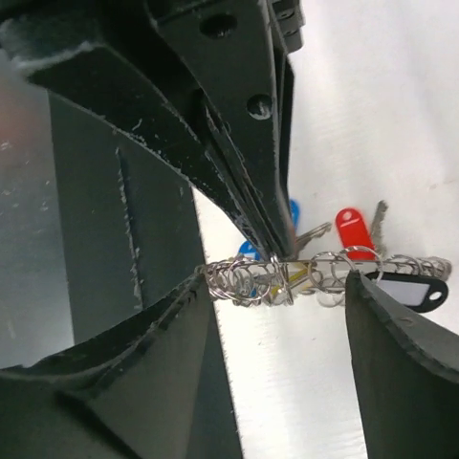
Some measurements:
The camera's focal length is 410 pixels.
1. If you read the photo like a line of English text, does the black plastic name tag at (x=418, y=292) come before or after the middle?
after
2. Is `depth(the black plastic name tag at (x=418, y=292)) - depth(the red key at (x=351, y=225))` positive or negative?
negative
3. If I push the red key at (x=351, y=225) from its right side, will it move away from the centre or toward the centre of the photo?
toward the centre
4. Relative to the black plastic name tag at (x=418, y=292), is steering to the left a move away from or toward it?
away from
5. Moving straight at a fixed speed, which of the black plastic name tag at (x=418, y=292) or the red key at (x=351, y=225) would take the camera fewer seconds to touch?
the black plastic name tag
